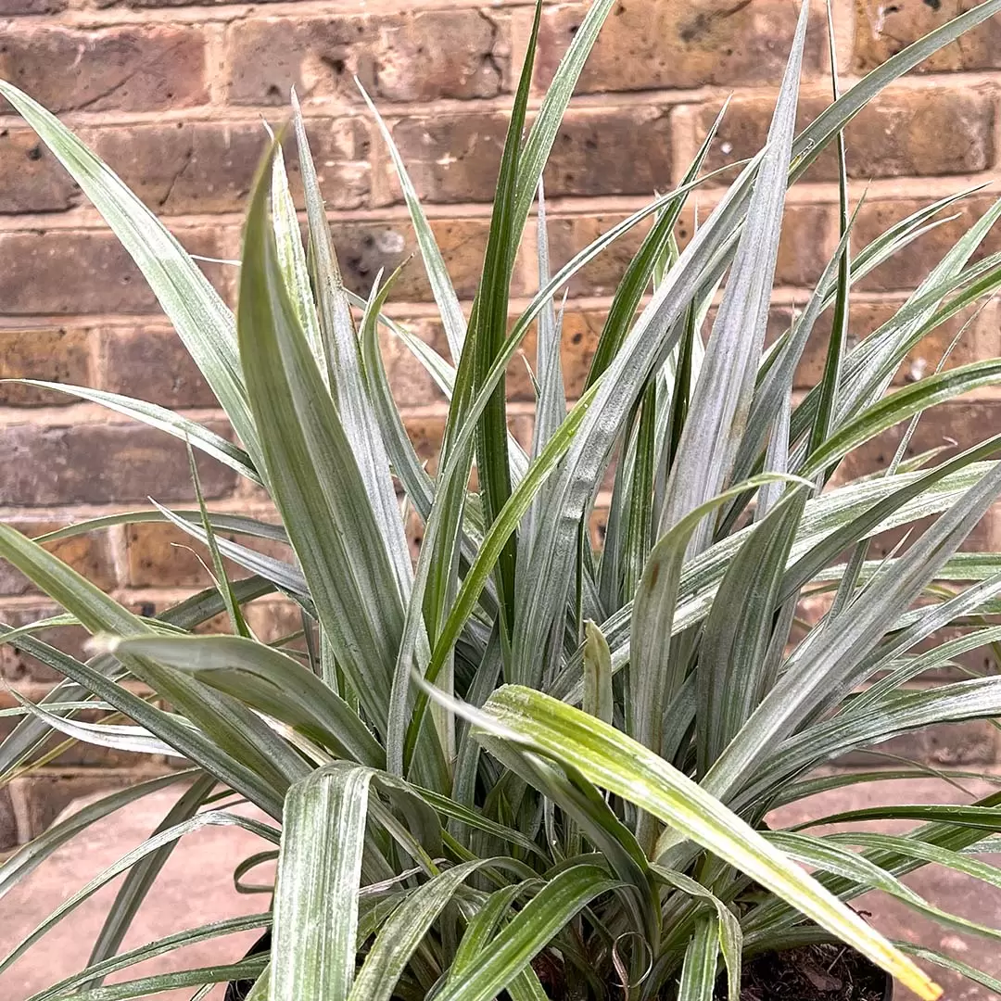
How long would a straight line from the spot at column 449, row 209 to the red brick located at column 228, row 163 be?
A. 0.173 m
B. 0.049 m
C. 0.092 m
D. 0.324 m
A. 0.173 m
Can you tell how far the red brick located at column 228, row 163 is from the camera?
A. 1.837 m
B. 5.653 m
C. 3.223 m
D. 1.047 m
D. 1.047 m
Camera-to-spot at column 22, row 269 range?
A. 0.296 m
B. 0.561 m
C. 0.156 m
D. 1.066 m
D. 1.066 m
What's the range from the camera to the spot at column 938, row 234?
A. 1.026 m
B. 1.676 m
C. 0.628 m
A. 1.026 m
What's the camera depth reading for the spot at column 124, row 279?
A. 2.319 m
B. 5.042 m
C. 1.067 m
C. 1.067 m
